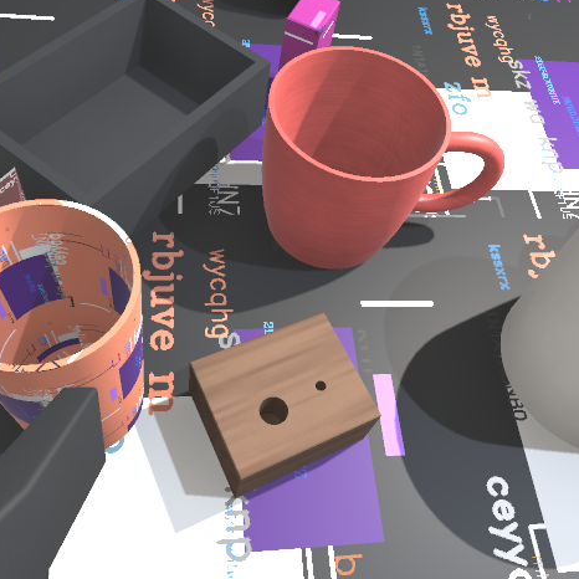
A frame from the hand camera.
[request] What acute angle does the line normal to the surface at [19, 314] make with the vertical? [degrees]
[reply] 87°
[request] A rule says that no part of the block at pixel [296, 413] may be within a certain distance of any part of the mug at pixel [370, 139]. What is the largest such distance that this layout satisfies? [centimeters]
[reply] 4 centimetres
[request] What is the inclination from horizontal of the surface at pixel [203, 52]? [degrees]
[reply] 90°
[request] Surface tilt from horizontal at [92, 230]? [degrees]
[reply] 88°
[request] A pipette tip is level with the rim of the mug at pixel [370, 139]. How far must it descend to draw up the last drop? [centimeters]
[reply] 7 centimetres
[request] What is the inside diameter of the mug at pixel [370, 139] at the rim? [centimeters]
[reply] 8 centimetres
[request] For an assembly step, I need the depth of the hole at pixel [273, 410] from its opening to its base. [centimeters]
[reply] 2 centimetres
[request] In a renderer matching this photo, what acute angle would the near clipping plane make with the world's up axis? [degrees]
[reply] 59°
